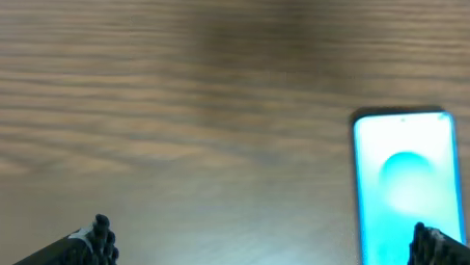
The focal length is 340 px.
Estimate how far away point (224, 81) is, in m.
0.250
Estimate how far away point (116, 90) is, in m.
0.246
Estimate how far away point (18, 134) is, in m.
0.239
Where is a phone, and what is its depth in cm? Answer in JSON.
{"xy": [404, 136], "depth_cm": 24.3}
